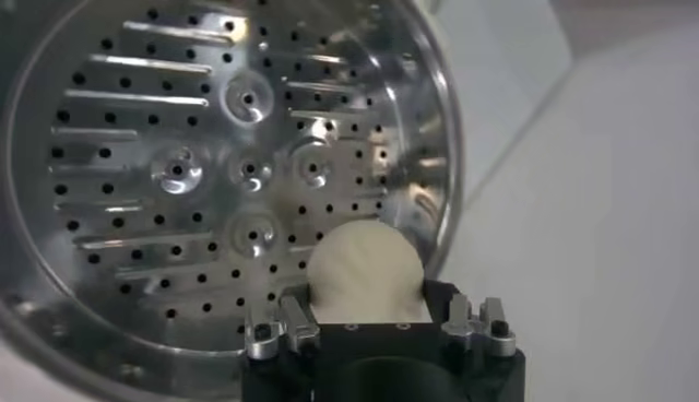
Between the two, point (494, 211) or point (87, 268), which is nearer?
point (87, 268)

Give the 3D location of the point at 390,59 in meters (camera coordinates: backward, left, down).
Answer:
(-0.296, -0.030, -0.119)

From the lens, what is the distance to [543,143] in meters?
0.597

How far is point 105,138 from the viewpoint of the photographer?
23.1 centimetres

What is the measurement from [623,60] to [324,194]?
2.227 feet

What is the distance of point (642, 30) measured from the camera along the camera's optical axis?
0.669 m

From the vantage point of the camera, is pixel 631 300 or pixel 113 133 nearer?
pixel 113 133

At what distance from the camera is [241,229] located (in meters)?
0.273

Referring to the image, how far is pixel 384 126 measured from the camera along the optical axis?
1.043 ft

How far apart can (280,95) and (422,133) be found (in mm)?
118

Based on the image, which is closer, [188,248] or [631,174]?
[188,248]

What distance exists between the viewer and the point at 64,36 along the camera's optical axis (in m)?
0.214

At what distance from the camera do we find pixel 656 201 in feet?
1.491

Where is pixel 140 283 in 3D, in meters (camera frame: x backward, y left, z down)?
(-0.244, 0.145, 0.053)

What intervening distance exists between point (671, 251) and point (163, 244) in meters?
0.538

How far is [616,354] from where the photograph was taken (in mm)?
385

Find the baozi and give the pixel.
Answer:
[364, 271]

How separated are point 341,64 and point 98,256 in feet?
0.743
